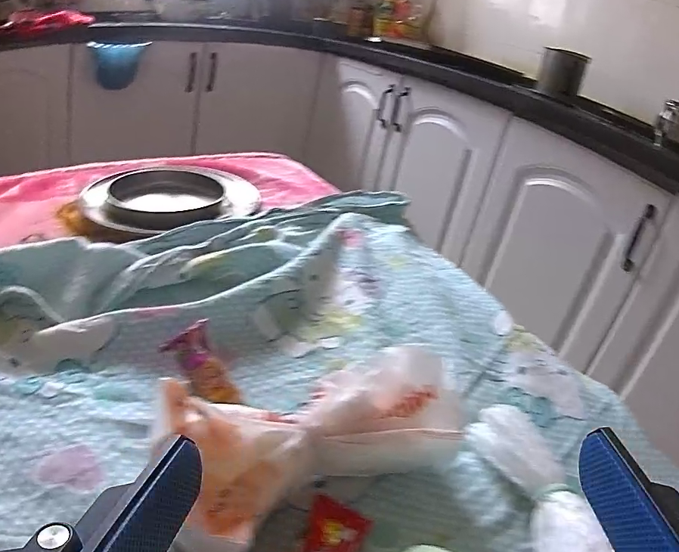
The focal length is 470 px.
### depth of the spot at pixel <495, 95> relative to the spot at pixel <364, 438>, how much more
27.4 in

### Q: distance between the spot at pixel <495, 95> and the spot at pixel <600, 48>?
25.5 in

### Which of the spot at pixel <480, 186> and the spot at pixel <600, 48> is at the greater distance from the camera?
the spot at pixel <600, 48>

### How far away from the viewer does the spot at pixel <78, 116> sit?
46.3 in

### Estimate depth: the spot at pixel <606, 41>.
45.6 in

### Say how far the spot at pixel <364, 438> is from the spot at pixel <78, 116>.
53.9 in

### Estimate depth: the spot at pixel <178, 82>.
51.2 in

